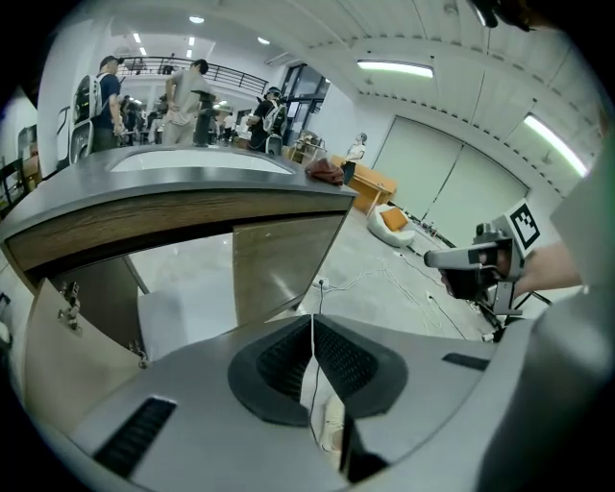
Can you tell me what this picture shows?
A fisheye view from a gripper shows a grey-topped cabinet with its doors open in a bright, busy room, with several people standing in the background.
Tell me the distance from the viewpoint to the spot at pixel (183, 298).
Approximately 18.4 inches
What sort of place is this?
A large, bright indoor workspace
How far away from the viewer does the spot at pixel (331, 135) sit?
Approximately 140.7 inches
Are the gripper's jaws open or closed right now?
Slightly open
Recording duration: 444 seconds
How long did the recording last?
444 seconds
